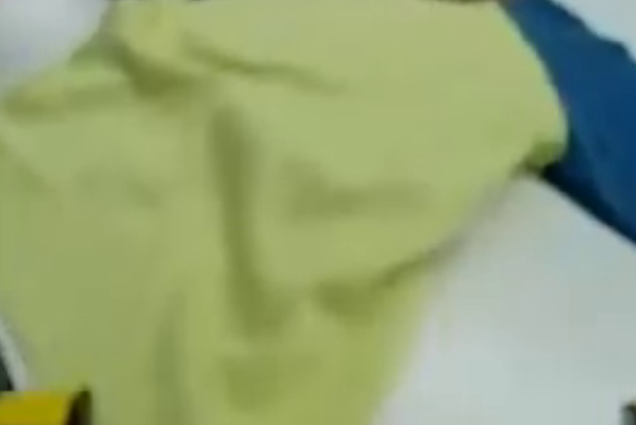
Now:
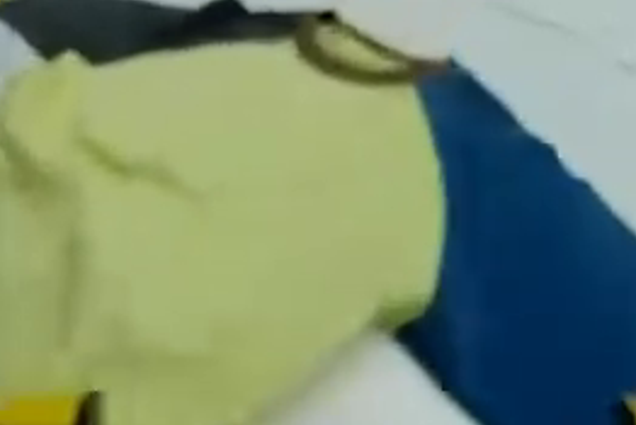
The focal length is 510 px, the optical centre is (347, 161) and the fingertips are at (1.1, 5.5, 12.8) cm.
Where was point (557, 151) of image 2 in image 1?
[629, 48]
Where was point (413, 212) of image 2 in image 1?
[526, 90]
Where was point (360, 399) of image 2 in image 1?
[527, 224]
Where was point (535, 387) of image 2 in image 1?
out of view
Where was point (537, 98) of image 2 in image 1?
[599, 12]
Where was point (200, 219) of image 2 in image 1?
[336, 105]
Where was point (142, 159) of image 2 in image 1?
[267, 62]
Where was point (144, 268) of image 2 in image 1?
[302, 141]
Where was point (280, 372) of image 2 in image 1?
[449, 211]
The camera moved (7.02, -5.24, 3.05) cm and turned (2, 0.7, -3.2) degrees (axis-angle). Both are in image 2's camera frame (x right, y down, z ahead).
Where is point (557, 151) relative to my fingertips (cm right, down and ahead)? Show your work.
Match in image 1: (629, 48)
Lens distortion: too large to triangulate
Depth by eye ≈ 29.2 cm
Right of the camera ≈ 12.8 cm
Down from the camera ≈ -0.6 cm
From the fingertips = (right, down, depth) − fingertips = (12.8, -0.6, 29.2) − (1.1, 5.5, 12.8) = (11.7, -6.1, 16.4) cm
Between the fingers? no
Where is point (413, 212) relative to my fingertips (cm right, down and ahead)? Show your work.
Match in image 1: (526, 90)
Lens distortion: too large to triangulate
Depth by eye ≈ 25.1 cm
Right of the camera = (x − centre x) × depth ÷ focal length = (413 − 347) × 25.1 ÷ 510 = 3.2 cm
Down from the camera = (y − centre y) × depth ÷ focal length = (212 − 161) × 25.1 ÷ 510 = 2.5 cm
From the fingertips = (right, down, depth) − fingertips = (3.2, 2.5, 25.1) − (1.1, 5.5, 12.8) = (2.1, -3.0, 12.3) cm
Between the fingers? no
